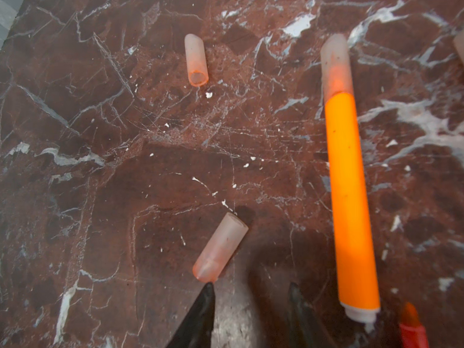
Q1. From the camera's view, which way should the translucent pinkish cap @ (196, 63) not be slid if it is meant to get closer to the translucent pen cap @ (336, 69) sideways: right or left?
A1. Left.

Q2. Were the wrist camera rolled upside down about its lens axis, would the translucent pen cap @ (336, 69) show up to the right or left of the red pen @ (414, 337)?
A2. Right.

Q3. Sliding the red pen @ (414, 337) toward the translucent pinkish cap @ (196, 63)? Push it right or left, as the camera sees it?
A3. Left.

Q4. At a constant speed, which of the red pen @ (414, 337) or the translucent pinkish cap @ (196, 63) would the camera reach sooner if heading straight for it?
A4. The red pen.

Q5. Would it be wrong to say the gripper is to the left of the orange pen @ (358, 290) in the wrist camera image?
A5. No.

